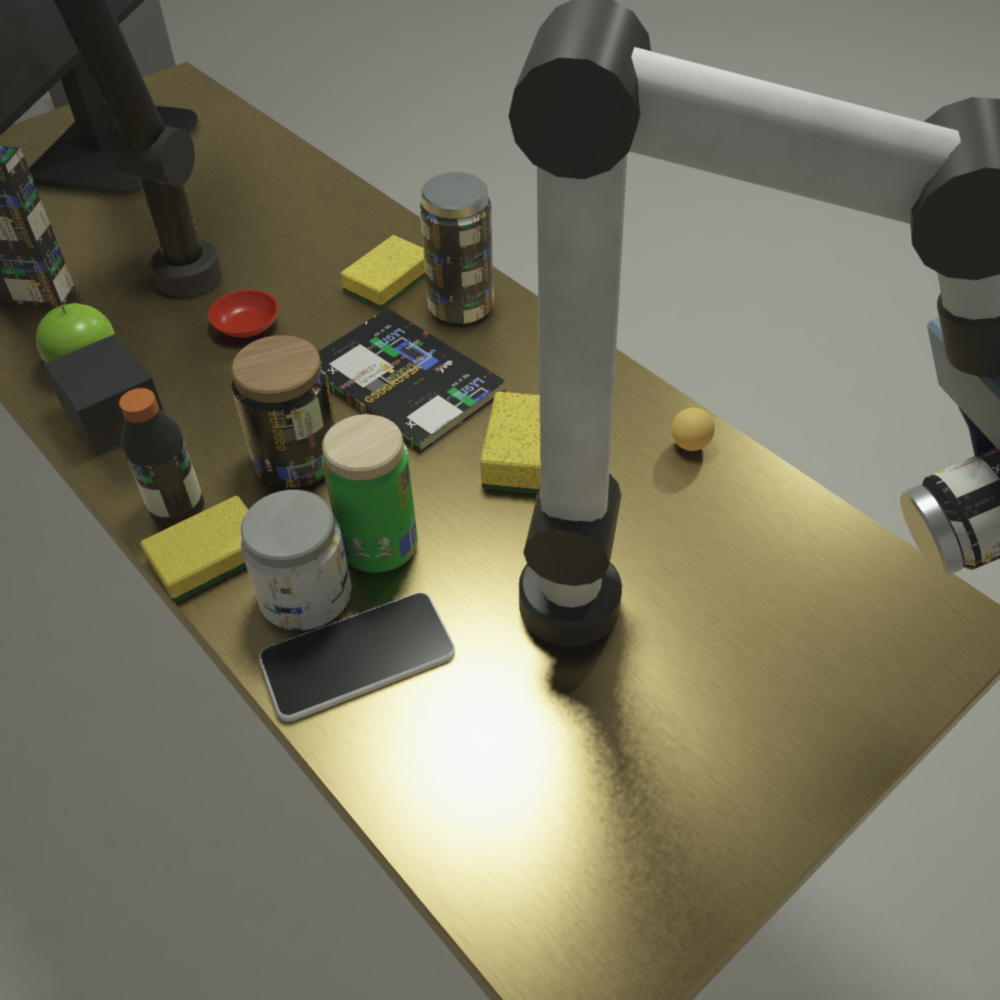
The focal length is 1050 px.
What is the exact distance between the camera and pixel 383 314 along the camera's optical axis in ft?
3.90

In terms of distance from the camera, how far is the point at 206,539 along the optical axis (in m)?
0.95

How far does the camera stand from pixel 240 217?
1.35 metres

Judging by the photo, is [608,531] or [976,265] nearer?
[976,265]

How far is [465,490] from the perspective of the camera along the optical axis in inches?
40.35

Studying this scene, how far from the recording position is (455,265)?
1131 millimetres

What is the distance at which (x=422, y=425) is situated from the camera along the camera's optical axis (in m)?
1.07

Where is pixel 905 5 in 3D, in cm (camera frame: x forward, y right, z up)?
(386.1, 149.6, 182.4)

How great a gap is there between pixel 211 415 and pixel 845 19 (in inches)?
138.54

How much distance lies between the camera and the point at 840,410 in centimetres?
242.6

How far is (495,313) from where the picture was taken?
47.62 inches

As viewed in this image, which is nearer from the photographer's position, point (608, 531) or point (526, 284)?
point (608, 531)

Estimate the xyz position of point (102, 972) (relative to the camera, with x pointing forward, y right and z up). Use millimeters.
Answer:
(1618, -615, -731)

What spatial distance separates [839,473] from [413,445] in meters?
1.49

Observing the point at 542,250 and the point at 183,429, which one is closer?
the point at 542,250

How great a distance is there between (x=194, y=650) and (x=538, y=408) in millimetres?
1216

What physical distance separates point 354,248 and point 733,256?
5.814 ft
